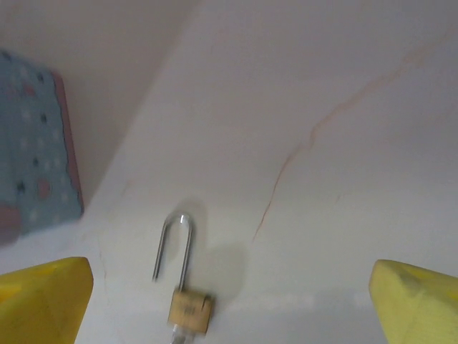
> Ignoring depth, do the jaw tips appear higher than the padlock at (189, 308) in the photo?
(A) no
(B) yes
B
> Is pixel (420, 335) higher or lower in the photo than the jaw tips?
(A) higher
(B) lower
B
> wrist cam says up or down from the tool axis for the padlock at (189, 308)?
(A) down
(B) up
A
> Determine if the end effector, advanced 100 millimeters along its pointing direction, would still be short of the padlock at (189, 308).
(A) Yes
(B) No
B
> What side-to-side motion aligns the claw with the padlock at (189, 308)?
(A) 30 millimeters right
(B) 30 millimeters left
B
